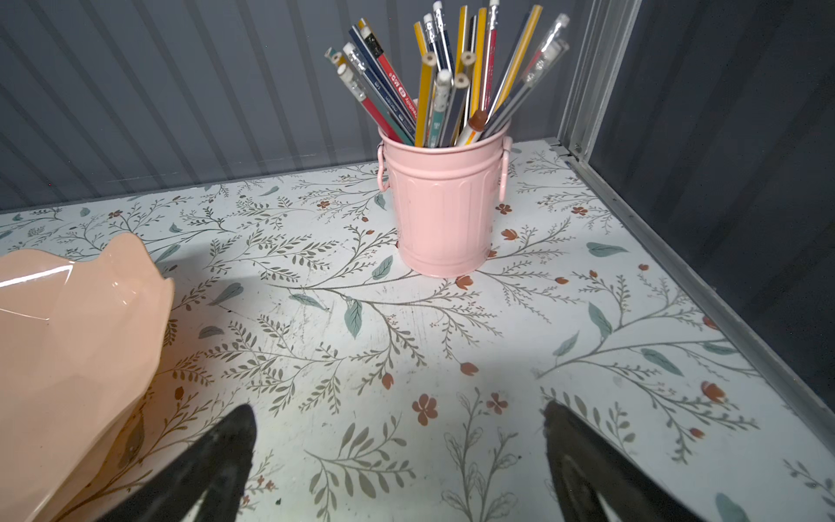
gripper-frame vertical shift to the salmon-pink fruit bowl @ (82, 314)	6.4 cm down.
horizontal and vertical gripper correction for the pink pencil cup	3.3 cm right / 3.9 cm up.
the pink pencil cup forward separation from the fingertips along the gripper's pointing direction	13.4 cm.
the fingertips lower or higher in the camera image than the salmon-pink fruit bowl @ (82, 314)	Lower.
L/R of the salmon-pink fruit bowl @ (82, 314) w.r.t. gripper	Left.
